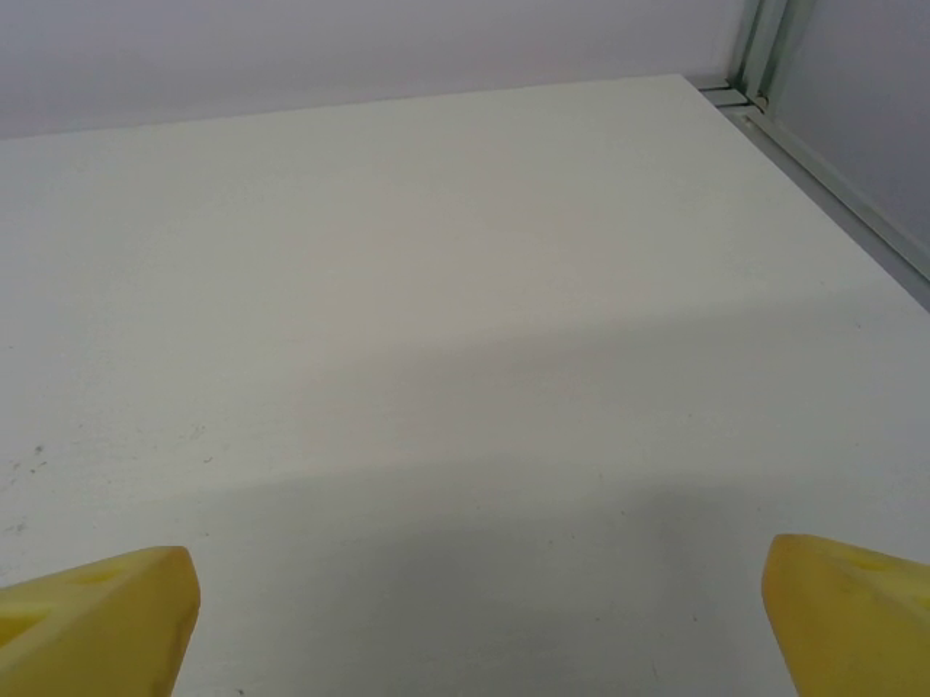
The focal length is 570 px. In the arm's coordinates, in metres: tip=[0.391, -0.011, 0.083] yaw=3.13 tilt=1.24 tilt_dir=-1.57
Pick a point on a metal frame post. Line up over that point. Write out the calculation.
Metal frame post: pixel (763, 51)
Going straight down, the gripper lands at: (485, 686)
Gap right in the picture ≈ 0.199 m
Gap up in the picture ≈ 0.377 m
Picture right, in the arm's axes = (cos(yaw), sin(yaw)) = (cos(3.13), sin(3.13)) = (-1.000, 0.012)
Picture up, in the arm's axes = (-sin(yaw), cos(yaw)) = (-0.012, -1.000)
Move = gap right * picture right + gap up * picture up = 0.199 * (-1.000, 0.012) + 0.377 * (-0.012, -1.000) = (-0.204, -0.375) m
Goal = tip + move = (0.391, -0.011) + (-0.204, -0.375) = (0.187, -0.386) m
Length of the move = sqrt((-0.204)^2 + (-0.375)^2) = 0.427 m
Lined up to begin with (within 0.02 m)? 0.427 >= 0.02, so no
